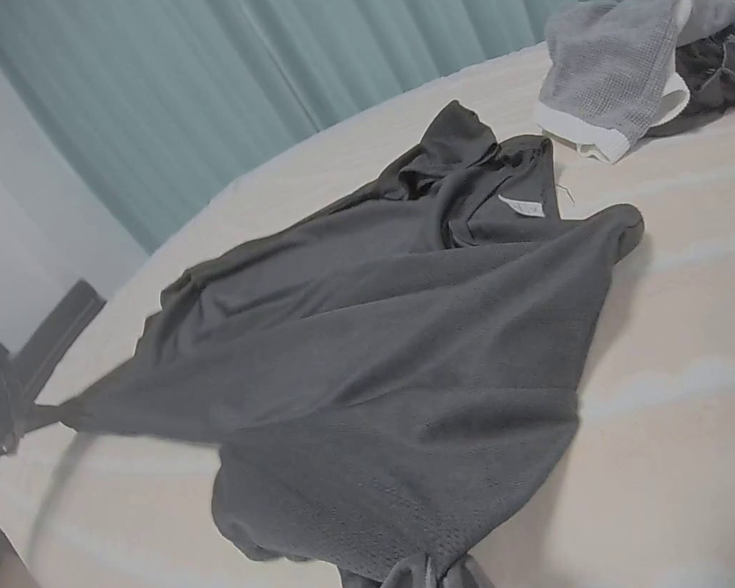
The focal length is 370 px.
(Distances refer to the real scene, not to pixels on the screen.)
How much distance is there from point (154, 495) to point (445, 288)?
0.820 ft

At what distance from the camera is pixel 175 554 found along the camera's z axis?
175 millimetres

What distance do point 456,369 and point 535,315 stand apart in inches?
1.57

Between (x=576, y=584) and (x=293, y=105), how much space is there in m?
1.88

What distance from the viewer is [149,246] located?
2532 mm

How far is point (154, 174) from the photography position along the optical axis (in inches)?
82.85

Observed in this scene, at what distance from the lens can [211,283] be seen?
500 millimetres

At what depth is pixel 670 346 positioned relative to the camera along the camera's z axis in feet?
0.40

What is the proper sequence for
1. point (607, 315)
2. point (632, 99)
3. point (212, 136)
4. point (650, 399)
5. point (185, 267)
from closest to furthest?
point (650, 399) < point (607, 315) < point (632, 99) < point (185, 267) < point (212, 136)

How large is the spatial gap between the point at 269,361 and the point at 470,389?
156 millimetres

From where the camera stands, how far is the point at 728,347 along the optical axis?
106 mm

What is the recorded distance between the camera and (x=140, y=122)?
6.186 ft

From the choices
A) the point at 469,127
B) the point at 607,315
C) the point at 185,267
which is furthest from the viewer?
the point at 185,267

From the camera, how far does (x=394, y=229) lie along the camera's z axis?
13.02 inches

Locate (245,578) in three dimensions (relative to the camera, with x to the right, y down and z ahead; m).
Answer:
(-0.064, 0.131, 0.141)

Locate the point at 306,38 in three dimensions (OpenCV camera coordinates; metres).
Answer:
(-0.282, -1.084, 1.458)

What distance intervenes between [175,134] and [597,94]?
2.16 meters

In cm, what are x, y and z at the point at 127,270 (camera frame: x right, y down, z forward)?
(-167.1, -21.3, 241.0)

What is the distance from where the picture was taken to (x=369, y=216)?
37.0 cm

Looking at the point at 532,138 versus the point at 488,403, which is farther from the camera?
the point at 532,138

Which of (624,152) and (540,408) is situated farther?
(624,152)

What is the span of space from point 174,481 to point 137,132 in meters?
2.33
